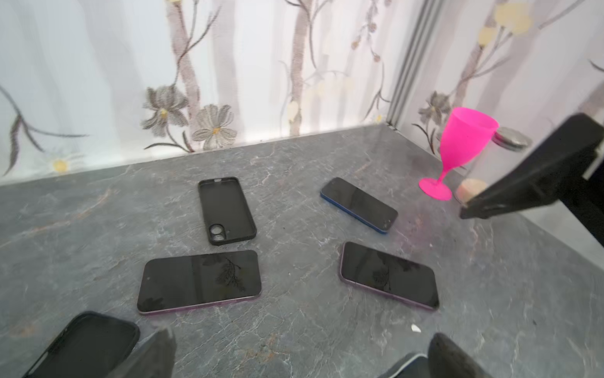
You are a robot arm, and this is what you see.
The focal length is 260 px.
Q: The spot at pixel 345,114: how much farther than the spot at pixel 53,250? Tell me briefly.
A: 45.5 cm behind.
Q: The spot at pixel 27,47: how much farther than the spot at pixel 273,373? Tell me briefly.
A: 10.9 cm behind.
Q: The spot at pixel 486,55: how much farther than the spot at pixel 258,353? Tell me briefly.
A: 36.1 cm behind.
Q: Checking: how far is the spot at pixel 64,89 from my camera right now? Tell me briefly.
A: 43.0 cm or so.
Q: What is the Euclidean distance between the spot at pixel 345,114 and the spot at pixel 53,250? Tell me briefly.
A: Around 71.4 cm.
